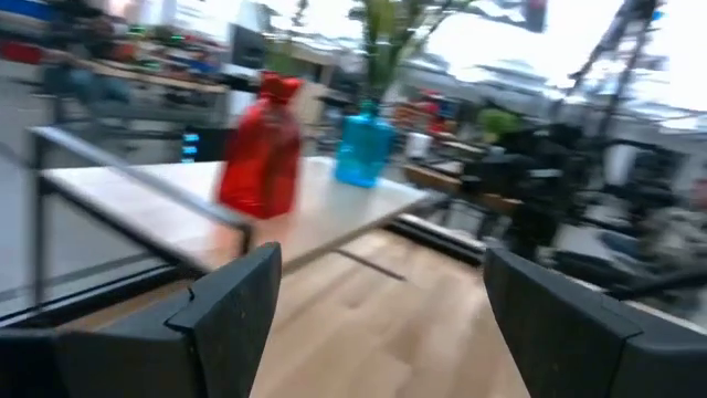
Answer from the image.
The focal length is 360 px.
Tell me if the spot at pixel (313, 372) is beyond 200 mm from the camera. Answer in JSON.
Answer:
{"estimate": true}
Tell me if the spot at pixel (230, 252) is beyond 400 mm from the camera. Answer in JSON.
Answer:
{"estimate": false}
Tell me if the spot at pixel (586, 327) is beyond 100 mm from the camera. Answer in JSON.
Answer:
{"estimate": false}
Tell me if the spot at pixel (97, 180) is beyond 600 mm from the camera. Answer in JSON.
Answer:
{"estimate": false}
